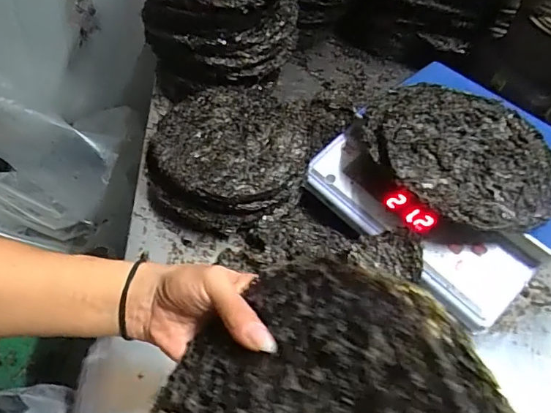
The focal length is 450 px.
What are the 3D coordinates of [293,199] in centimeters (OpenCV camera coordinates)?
(2.2, -1.0, 61.7)

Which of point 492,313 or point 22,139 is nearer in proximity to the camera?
point 492,313

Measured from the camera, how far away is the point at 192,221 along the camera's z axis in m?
0.58

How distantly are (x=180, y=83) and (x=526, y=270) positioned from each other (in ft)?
1.76

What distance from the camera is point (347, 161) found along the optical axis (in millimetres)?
648

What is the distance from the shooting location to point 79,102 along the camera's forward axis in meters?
1.12

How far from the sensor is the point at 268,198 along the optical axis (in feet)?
1.90

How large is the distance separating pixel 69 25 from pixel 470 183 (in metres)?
0.94

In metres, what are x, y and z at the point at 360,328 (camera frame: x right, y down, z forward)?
(0.048, 0.069, 0.278)

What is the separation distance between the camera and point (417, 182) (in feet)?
1.75

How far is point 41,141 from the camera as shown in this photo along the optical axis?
0.83 meters

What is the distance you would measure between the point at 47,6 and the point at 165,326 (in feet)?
3.03

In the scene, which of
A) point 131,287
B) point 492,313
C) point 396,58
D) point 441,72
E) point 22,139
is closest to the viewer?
point 131,287

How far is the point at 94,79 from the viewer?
1092 mm

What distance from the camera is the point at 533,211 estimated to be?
0.54 m

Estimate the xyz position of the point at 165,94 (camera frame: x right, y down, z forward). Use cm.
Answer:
(-18.8, -19.2, 74.7)

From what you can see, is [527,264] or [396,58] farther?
[396,58]

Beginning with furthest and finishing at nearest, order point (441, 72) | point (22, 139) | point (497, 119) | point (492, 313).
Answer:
1. point (22, 139)
2. point (441, 72)
3. point (497, 119)
4. point (492, 313)

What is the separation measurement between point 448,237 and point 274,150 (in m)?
0.24

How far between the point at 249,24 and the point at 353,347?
51.0 cm

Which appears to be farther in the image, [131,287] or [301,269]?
[131,287]

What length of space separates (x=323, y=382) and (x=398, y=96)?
0.45 m

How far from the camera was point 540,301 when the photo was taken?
0.62 meters
